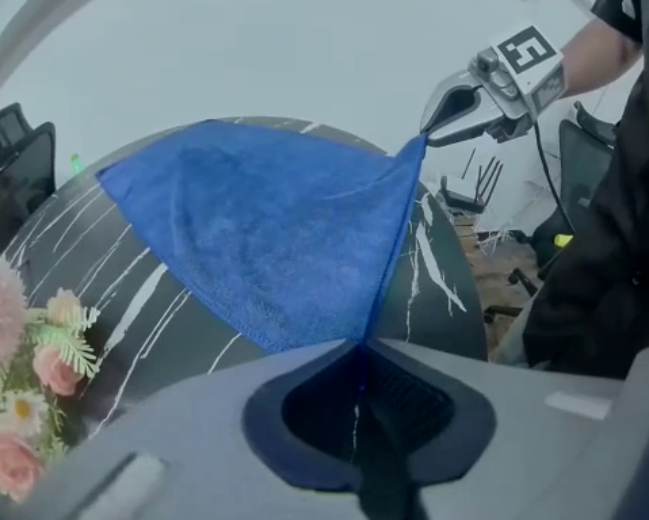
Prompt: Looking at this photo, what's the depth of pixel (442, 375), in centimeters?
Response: Depth: 6.4 centimeters.

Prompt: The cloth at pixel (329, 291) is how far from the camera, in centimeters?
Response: The depth is 14.0 centimeters.

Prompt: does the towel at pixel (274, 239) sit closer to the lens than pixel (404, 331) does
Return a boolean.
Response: false

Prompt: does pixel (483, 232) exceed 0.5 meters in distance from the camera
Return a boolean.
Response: true

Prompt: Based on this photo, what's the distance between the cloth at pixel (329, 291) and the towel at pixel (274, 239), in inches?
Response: Looks like 2.7 inches.

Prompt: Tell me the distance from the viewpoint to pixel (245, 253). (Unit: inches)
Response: It's about 6.4 inches away.

